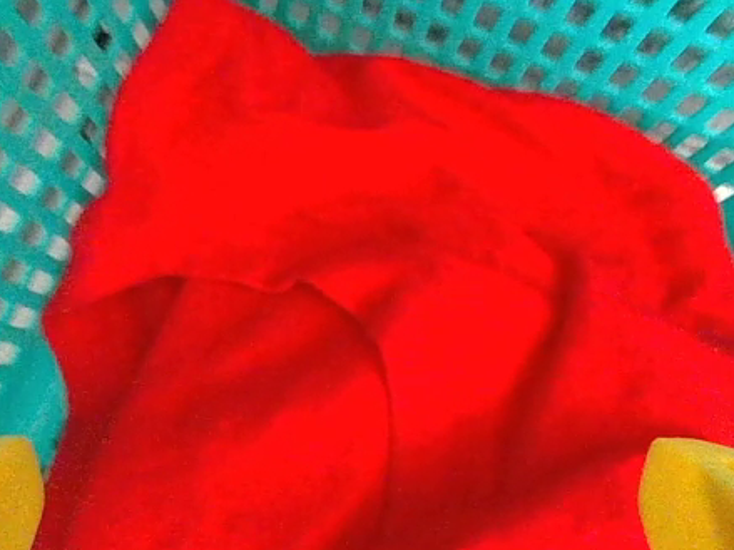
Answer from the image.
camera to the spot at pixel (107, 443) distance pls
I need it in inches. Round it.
approximately 6 in
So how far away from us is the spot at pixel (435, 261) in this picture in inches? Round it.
approximately 7 in
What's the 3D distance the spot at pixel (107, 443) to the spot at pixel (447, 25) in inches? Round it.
approximately 6 in
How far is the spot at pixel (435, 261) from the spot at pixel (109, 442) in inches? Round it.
approximately 4 in
